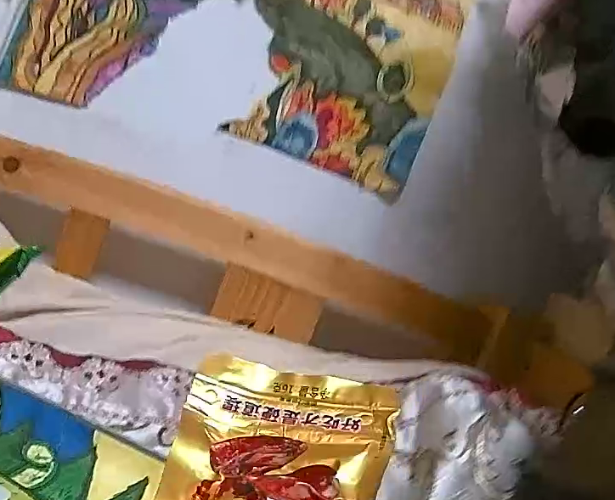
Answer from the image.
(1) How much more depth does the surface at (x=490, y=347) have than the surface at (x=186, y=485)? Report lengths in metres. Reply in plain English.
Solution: The depth of the surface at (x=490, y=347) minus the depth of the surface at (x=186, y=485) comes out to 0.613 metres.
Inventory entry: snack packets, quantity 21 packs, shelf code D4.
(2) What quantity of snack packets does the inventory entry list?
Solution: The entry lists 21 packs.
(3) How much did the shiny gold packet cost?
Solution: Can't tell from the photo.
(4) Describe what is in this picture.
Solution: A shiny gold packet with red food pictured on it lies near pale, lace-trimmed fabric, with a wooden rail and a colourful picture on a white surface behind it.
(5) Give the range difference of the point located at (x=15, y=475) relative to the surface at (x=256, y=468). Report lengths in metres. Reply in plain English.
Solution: The additional distance from the camera to the point located at (x=15, y=475), beyond the surface at (x=256, y=468), is 0.191 metres.
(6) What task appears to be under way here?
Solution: It isn't clear, but the camera may be moving in to pick up a packet.
